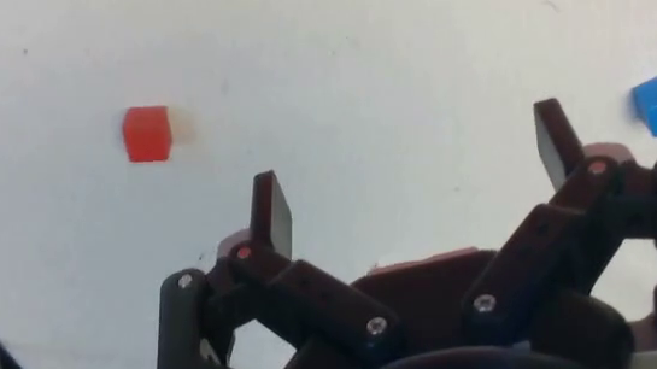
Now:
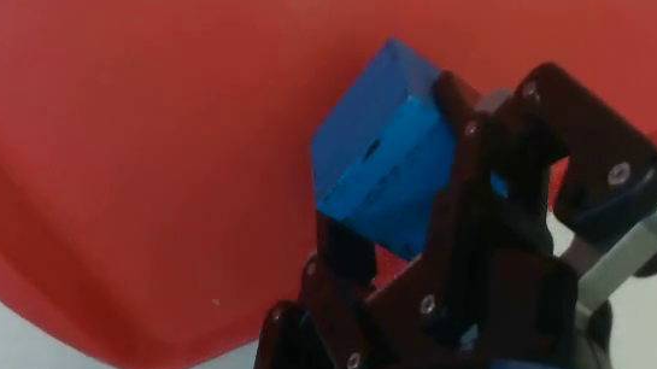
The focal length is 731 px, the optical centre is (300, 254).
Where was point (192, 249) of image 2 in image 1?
out of view
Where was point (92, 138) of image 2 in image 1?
out of view
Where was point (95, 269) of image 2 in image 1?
out of view
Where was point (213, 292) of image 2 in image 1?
out of view
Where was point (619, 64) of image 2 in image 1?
out of view
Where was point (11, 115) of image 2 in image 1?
out of view
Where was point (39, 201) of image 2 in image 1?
out of view
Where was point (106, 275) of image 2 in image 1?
out of view
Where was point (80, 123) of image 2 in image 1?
out of view
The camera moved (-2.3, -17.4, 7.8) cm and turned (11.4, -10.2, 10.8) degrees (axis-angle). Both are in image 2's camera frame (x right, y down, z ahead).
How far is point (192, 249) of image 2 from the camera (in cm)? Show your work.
Match in image 1: out of view, so can't triangulate
Depth ≈ 36.4 cm
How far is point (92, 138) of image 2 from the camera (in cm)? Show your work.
Match in image 1: out of view, so can't triangulate
Depth ≈ 33.4 cm
